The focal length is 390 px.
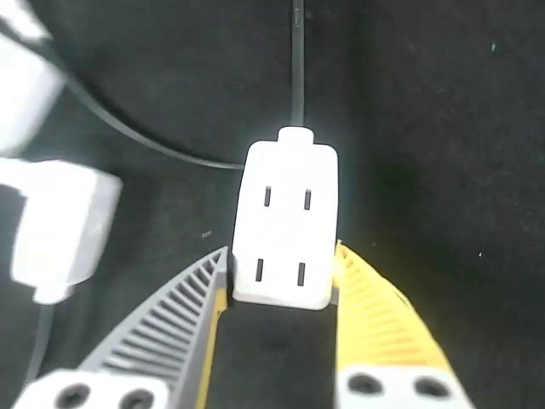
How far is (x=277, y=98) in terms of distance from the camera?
0.18 m

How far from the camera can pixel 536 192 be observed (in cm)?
16.9

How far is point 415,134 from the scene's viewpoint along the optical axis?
6.81 inches

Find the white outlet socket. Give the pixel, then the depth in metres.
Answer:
(289, 205), 0.128 metres

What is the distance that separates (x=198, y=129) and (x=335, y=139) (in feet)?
0.20

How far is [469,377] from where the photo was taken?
6.53 inches

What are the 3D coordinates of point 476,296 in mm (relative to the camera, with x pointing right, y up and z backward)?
(92, -41, -167)

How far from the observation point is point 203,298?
10.5cm

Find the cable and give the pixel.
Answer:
(297, 59)

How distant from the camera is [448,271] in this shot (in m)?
0.17

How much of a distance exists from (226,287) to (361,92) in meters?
0.11

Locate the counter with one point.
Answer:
[443,128]

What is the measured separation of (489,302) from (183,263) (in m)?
0.13

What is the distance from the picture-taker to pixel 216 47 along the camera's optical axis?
0.18 m

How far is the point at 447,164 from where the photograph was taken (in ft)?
0.56

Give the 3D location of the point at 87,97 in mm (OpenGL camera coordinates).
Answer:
(-82, 48, -181)

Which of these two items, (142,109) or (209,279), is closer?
(209,279)

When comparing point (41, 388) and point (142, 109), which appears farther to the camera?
point (142, 109)

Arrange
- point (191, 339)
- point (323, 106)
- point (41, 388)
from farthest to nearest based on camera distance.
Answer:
point (323, 106)
point (191, 339)
point (41, 388)
